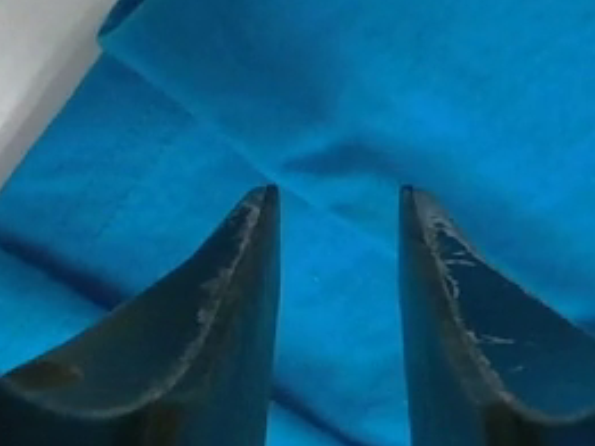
- the spot at pixel (591, 376) z distance from camera: 3.0 inches.
- the spot at pixel (231, 415) distance to camera: 3.6 inches.
- more remote of the spot at pixel (242, 397) and the spot at pixel (338, 187): The spot at pixel (338, 187).
- the spot at pixel (504, 23) depth from viewpoint: 6.3 inches.
- depth to the spot at pixel (409, 21): 6.2 inches.
- the spot at pixel (286, 126) camera distance: 6.5 inches.
- direct distance the spot at pixel (242, 397)–the spot at pixel (504, 23): 3.6 inches.
